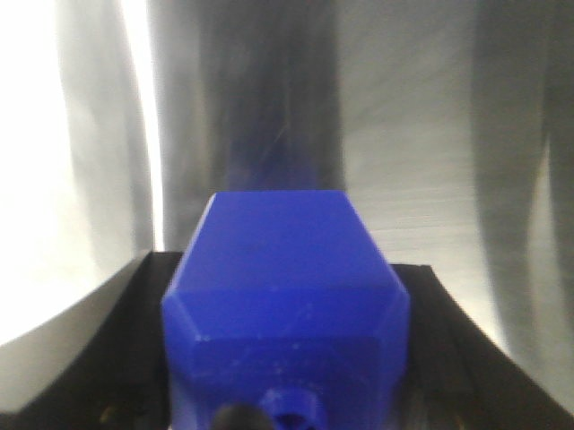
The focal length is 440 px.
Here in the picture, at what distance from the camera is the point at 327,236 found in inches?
3.90

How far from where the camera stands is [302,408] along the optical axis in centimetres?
7.4

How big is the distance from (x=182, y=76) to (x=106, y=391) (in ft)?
0.42

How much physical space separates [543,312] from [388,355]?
0.519ft

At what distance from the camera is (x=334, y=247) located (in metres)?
0.09

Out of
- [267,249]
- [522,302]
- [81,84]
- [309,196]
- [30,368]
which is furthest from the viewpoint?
[522,302]

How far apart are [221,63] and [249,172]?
44mm

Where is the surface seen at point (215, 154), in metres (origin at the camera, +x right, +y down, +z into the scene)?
(-0.024, -0.017, 0.180)

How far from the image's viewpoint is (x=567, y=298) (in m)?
0.20

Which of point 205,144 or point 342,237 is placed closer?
point 342,237

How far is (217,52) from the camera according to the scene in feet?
0.57

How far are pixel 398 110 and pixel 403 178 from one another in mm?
28

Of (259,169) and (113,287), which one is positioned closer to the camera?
(113,287)

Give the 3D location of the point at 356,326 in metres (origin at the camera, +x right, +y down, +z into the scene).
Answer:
(0.013, 0.022, 0.074)

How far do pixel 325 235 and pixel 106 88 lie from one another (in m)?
0.12

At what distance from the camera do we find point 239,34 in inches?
6.76

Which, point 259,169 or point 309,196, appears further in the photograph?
point 259,169

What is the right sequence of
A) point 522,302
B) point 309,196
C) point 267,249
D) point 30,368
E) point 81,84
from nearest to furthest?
point 30,368, point 267,249, point 309,196, point 81,84, point 522,302

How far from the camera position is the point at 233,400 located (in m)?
0.08

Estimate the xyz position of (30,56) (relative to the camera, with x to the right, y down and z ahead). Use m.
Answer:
(-0.093, -0.053, 0.169)

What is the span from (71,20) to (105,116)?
0.120 feet

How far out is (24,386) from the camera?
0.208 feet

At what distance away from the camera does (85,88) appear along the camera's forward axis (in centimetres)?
17.3
